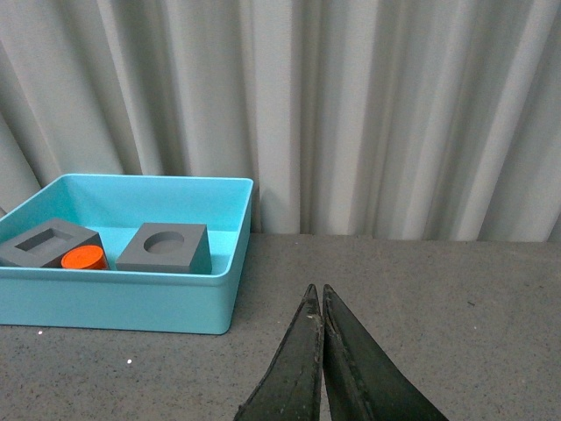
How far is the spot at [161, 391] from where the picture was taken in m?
about 0.354 metres
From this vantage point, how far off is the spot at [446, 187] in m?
about 0.584 metres
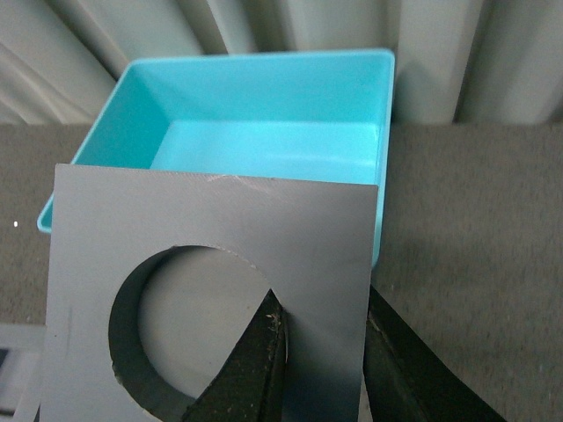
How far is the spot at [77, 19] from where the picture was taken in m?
about 0.412 metres
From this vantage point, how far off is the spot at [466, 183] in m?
about 0.373 metres
